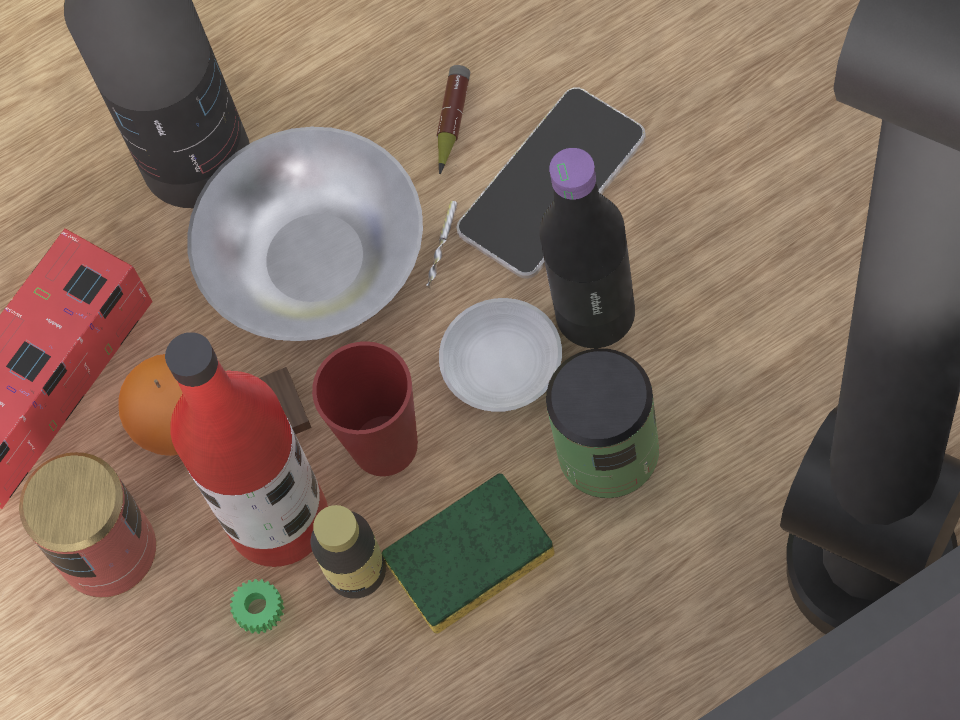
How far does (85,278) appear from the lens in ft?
6.04

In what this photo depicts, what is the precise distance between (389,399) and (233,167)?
229 mm

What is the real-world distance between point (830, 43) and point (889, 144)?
2.283ft

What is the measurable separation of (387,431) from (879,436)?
39.3cm

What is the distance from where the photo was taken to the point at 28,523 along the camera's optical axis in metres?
1.72

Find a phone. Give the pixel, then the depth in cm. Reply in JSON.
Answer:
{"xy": [528, 183], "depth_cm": 189.6}

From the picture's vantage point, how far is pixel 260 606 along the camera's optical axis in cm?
179.2

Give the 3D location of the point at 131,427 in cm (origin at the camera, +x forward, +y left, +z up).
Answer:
(180.4, 25.4, -4.9)

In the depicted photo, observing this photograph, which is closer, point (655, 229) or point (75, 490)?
point (75, 490)

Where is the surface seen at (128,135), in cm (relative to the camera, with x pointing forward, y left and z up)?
(184.0, 26.1, 16.7)

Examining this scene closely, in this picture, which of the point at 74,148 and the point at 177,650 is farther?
the point at 74,148

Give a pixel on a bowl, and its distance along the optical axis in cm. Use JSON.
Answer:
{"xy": [305, 233], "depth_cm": 190.5}

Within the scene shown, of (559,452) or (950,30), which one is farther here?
(559,452)

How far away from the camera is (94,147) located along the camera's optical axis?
6.434 feet

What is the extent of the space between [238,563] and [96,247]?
0.26 metres

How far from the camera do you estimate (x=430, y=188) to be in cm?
191.3

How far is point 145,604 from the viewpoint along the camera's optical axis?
1802mm

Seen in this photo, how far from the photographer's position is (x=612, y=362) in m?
1.72

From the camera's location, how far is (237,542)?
1774mm
